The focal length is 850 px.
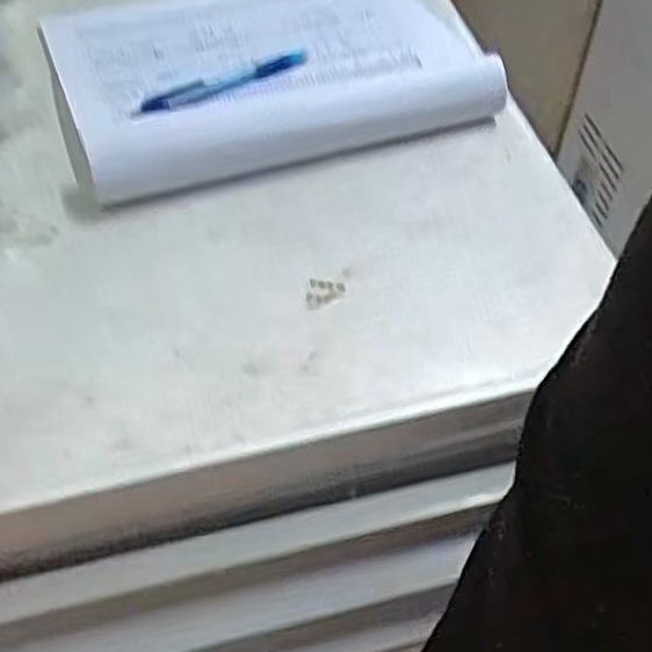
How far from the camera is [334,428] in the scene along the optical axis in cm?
46.3

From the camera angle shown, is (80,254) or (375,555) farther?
(80,254)

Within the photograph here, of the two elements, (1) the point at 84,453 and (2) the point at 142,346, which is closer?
(1) the point at 84,453

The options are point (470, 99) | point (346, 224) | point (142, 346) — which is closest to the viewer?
point (142, 346)

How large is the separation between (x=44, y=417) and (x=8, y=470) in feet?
0.113

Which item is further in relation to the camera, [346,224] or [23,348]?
[346,224]

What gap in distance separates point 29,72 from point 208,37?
0.133 metres

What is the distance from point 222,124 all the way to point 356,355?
184 mm

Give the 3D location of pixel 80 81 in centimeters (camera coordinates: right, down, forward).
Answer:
(-17.7, -17.6, 63.2)

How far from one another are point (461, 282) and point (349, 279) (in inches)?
2.84

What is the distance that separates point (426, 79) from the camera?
0.614m

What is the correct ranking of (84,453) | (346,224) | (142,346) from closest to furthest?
1. (84,453)
2. (142,346)
3. (346,224)

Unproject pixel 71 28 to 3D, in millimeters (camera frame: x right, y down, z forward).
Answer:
(-181, -212, 628)

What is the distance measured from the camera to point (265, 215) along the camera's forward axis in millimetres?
561

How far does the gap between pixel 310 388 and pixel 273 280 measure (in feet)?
0.256

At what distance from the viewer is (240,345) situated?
49.6cm

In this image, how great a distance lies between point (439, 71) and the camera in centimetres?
62.3

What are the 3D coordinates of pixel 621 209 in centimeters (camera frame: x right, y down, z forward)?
(53.7, -21.2, 153.1)

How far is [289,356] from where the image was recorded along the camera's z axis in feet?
1.619

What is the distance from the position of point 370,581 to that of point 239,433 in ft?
0.363

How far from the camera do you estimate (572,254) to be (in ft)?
1.805

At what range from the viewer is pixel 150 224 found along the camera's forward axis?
0.549 meters

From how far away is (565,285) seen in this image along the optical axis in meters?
0.532
